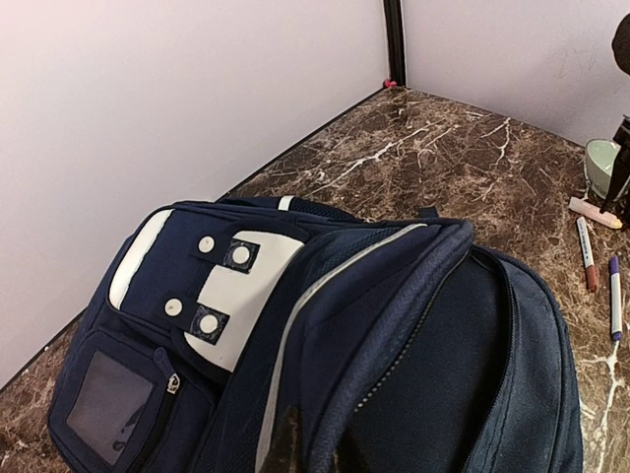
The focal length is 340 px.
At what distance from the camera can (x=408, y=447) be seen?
5.76 inches

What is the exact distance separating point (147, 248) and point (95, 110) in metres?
0.229

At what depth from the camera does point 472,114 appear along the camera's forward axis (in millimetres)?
601

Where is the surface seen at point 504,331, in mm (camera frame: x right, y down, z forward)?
(108, 51, 158)

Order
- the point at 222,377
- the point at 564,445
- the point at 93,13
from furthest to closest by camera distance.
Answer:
the point at 93,13, the point at 222,377, the point at 564,445

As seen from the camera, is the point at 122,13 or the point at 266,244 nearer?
the point at 266,244

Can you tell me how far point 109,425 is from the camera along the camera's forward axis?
0.211 meters

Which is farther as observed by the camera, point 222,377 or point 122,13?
point 122,13

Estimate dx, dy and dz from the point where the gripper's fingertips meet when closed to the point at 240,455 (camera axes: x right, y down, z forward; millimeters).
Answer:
(-42, 77, 80)

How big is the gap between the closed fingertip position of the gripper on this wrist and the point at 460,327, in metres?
0.114

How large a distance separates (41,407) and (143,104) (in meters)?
0.459

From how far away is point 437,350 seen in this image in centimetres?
16.8

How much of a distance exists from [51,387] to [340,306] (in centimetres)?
48.3

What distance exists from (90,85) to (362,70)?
1.890ft

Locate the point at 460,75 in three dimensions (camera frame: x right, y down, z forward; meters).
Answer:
(0.359, -0.379, 0.672)

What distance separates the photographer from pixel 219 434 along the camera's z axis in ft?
0.618

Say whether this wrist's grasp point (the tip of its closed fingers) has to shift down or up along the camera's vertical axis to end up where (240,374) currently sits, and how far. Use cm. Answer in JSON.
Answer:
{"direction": "down", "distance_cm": 3.4}

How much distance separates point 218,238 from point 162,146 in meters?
0.269

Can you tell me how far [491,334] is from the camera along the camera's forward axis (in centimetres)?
16.1

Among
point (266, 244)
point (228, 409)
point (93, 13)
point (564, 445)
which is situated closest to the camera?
point (564, 445)

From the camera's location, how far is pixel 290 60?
0.561 meters

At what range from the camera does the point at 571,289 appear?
31.7 cm

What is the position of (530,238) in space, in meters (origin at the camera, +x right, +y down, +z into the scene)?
(0.295, 0.001, 0.379)

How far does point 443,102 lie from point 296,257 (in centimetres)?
60.0

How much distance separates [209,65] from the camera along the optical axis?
459 millimetres

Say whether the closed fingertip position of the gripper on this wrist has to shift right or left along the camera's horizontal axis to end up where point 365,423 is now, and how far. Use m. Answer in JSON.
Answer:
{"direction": "right", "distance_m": 0.029}

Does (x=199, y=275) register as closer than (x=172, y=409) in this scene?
No
